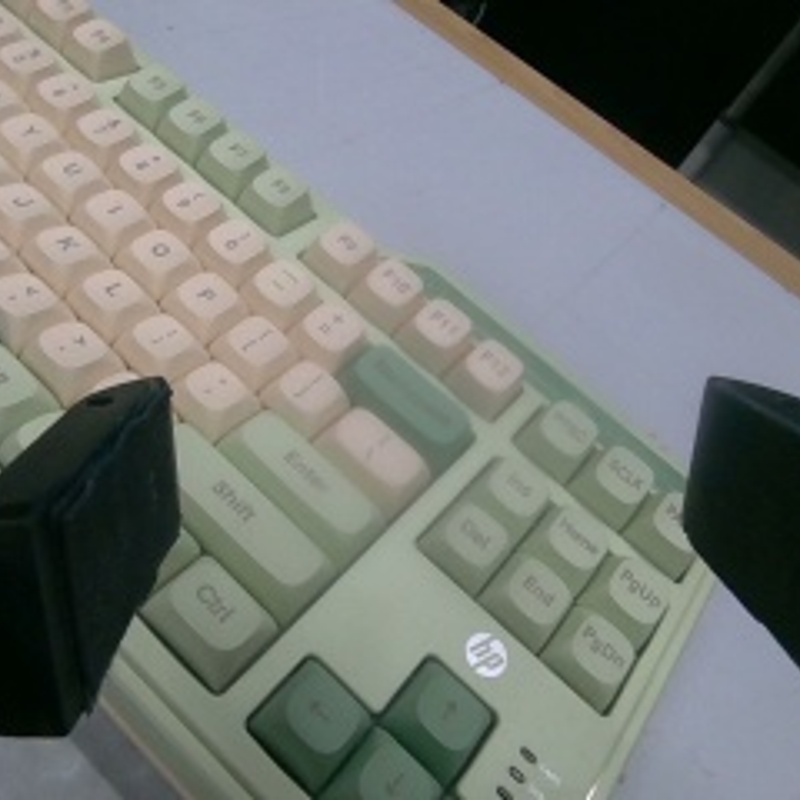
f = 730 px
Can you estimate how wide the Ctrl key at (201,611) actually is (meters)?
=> 0.022
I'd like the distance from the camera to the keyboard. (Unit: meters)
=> 0.187
